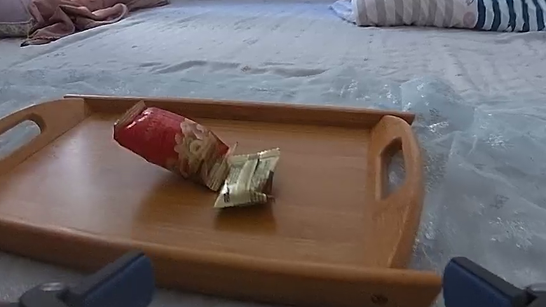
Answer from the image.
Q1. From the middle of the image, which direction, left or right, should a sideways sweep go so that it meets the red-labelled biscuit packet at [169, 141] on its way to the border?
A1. left

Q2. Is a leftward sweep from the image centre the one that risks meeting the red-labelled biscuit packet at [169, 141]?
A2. yes

